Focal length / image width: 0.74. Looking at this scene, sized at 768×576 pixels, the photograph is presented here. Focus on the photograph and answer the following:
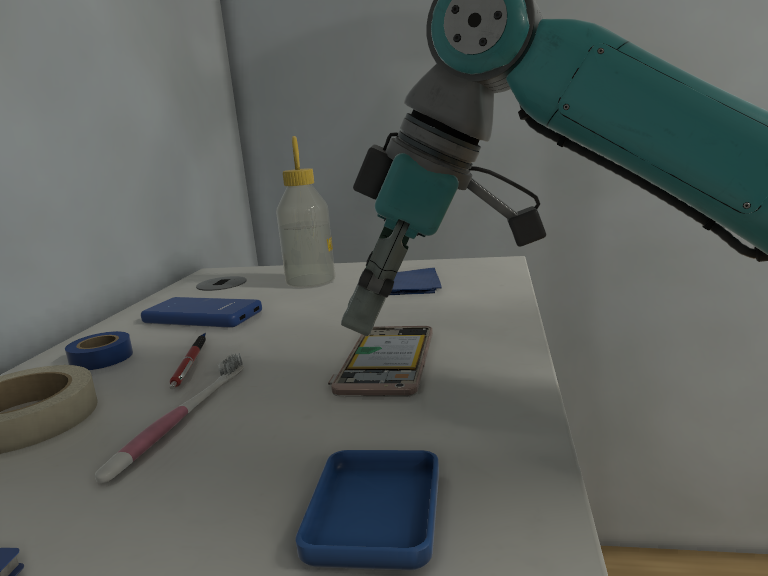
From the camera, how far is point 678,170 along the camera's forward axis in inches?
14.20

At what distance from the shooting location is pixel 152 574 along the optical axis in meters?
0.297

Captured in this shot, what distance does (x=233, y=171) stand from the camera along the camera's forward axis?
1.150m

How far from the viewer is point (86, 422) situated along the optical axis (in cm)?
46.9

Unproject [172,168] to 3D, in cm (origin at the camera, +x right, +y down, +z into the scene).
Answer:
(-34.2, -19.3, 93.0)

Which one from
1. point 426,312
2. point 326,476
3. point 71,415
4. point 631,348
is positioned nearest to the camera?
point 326,476

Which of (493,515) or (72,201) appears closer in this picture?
(493,515)

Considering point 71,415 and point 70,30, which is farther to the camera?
point 70,30

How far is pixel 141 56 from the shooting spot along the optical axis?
0.856m

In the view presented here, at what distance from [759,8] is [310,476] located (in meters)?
1.080

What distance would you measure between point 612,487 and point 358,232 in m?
0.784

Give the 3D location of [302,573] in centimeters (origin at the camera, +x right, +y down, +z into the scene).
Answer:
(-4.1, 14.3, 28.9)

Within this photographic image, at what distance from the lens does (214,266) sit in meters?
1.060

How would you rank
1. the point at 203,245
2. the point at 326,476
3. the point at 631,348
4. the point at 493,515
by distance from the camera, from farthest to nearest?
the point at 631,348, the point at 203,245, the point at 326,476, the point at 493,515

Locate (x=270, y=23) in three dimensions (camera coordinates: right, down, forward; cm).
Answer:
(-21.9, -51.0, 111.0)

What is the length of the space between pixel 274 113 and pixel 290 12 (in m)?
0.189

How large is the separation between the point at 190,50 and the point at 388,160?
728 mm

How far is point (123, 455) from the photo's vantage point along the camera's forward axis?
1.296 feet

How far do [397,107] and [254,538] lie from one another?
0.938 meters

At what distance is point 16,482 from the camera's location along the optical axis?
1.283ft

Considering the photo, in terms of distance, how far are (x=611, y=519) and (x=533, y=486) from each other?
3.621ft

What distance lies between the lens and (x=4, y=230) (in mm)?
606

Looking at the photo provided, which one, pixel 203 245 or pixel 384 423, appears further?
pixel 203 245
